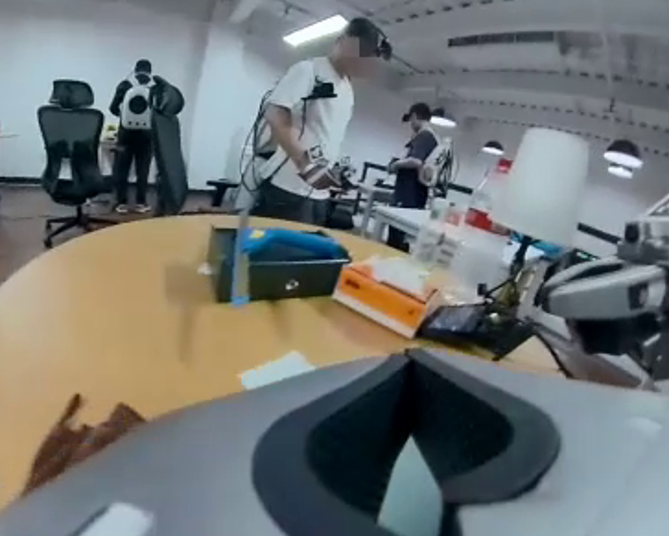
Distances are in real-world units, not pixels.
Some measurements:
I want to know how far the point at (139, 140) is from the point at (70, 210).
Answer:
0.93 meters or so.
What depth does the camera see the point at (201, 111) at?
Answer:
The depth is 3.00 meters.
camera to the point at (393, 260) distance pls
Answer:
It's 0.48 meters away.
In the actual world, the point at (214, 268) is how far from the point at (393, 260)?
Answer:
About 0.31 meters.
